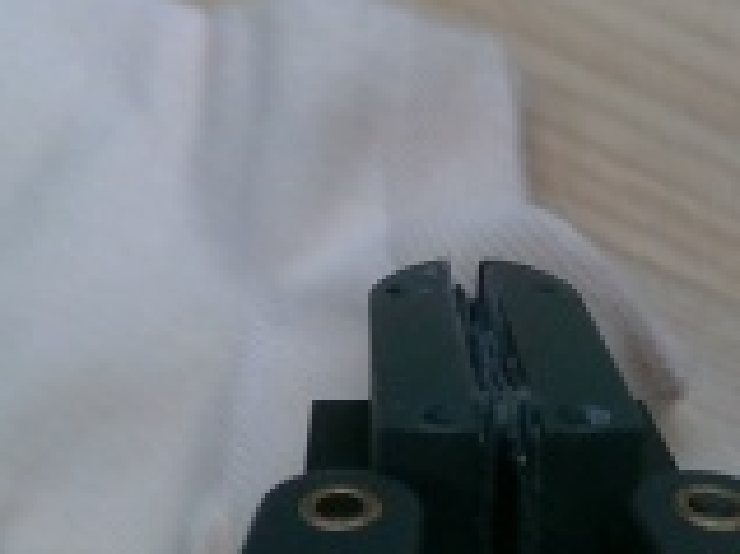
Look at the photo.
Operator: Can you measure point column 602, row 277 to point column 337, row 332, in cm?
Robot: About 3.2 cm apart.
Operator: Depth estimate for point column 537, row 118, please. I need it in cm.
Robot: 14.9 cm, roughly.
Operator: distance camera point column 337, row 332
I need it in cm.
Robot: I'd estimate 11.0 cm.
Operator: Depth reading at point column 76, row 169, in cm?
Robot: The camera is 14.6 cm from point column 76, row 169.
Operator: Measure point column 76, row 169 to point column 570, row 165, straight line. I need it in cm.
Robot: About 7.1 cm, straight-line.
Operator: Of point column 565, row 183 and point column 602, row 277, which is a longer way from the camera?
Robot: Point column 565, row 183 lies farther out.
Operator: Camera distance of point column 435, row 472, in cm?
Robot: Its depth is about 7.4 cm.
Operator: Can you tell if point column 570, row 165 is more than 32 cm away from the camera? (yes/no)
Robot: No
